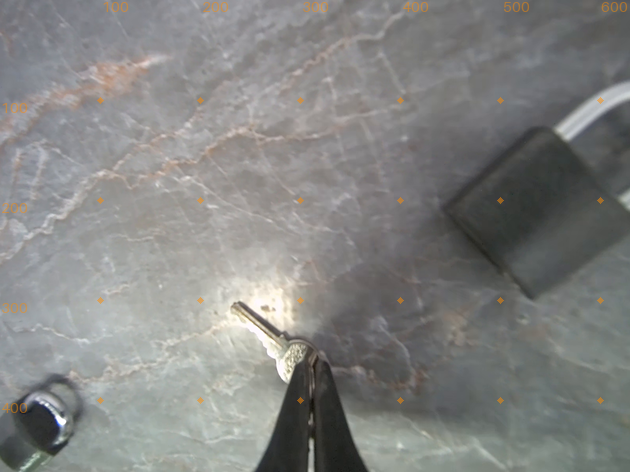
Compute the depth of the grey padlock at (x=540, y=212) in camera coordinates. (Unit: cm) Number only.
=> 6.6
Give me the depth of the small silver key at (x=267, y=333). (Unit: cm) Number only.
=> 10.2
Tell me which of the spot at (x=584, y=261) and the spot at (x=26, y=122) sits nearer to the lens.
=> spot at (x=584, y=261)
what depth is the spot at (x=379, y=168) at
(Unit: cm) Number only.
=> 8.1
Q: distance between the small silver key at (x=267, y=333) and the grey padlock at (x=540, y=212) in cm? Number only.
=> 9.1
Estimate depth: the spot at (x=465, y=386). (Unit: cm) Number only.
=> 9.1
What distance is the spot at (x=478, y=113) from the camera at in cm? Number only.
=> 7.3
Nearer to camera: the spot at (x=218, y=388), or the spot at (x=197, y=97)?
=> spot at (x=197, y=97)
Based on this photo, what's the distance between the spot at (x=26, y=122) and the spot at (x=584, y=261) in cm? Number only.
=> 19.4
